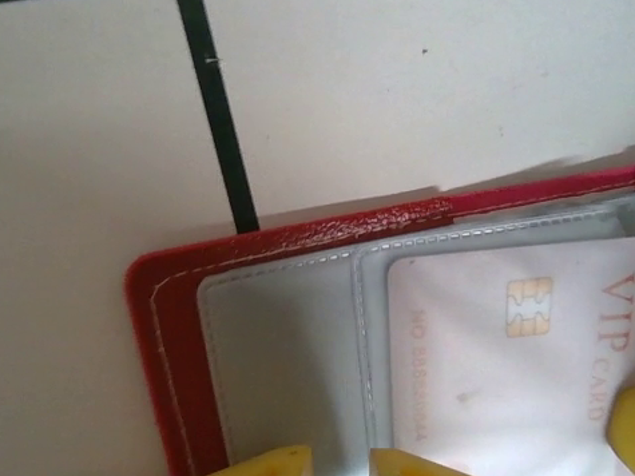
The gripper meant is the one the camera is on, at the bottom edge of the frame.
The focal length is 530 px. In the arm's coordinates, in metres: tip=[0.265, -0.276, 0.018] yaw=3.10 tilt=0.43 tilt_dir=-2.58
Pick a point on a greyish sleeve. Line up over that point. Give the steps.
Greyish sleeve: pixel (282, 357)
Spot straight below the gripper: (331, 457)
Error right in the image ≈ -0.009 m
Error up in the image ≈ 0.022 m
Image right, in the arm's axes = (cos(yaw), sin(yaw)) = (cos(3.10), sin(3.10)) = (-0.999, 0.042)
Image up, in the arm's axes = (-sin(yaw), cos(yaw)) = (-0.042, -0.999)
Move = error right × image right + error up × image up = -0.009 × (-0.999, 0.042) + 0.022 × (-0.042, -0.999) = (0.008, -0.022) m
Target = tip + move = (0.265, -0.276) + (0.008, -0.022) = (0.273, -0.298) m
Distance to move = √(0.008² + (-0.022)²) = 0.023 m
Already lined up (within 0.02 m)? 0.023 ≥ 0.02, so no
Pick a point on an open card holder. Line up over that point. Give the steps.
Open card holder: pixel (165, 371)
Spot straight below the gripper: (331, 457)
Error right in the image ≈ -0.028 m
Error up in the image ≈ 0.021 m
Image right, in the arm's axes = (cos(yaw), sin(yaw)) = (cos(3.10), sin(3.10)) = (-0.999, 0.042)
Image up, in the arm's axes = (-sin(yaw), cos(yaw)) = (-0.042, -0.999)
Move = error right × image right + error up × image up = -0.028 × (-0.999, 0.042) + 0.021 × (-0.042, -0.999) = (0.027, -0.022) m
Target = tip + move = (0.265, -0.276) + (0.027, -0.022) = (0.292, -0.298) m
Distance to move = √(0.027² + (-0.022)²) = 0.035 m
Already lined up (within 0.02 m)? 0.035 ≥ 0.02, so no
